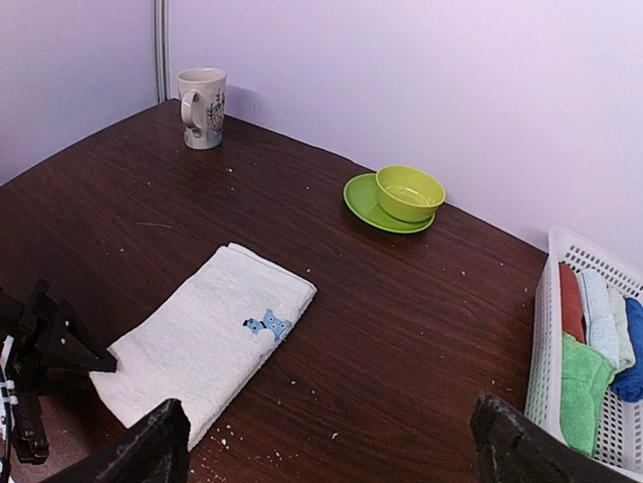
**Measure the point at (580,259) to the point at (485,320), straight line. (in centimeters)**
In the real scene, the point at (580,259) and the point at (485,320) are separated by 18.8 cm, point to point.

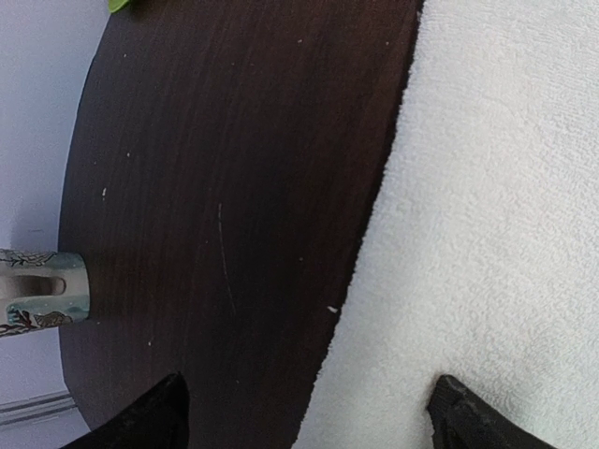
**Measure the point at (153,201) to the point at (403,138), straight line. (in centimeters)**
In the real scene, the point at (153,201) and the point at (403,138) are separated by 16.1 cm, point to point.

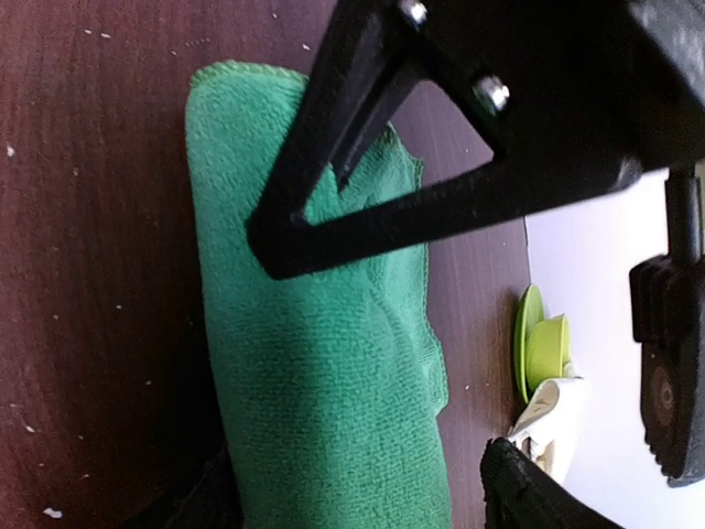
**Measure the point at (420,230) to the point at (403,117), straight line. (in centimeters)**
In the real scene, the point at (420,230) and the point at (403,117) are separated by 17.6 cm, point to point.

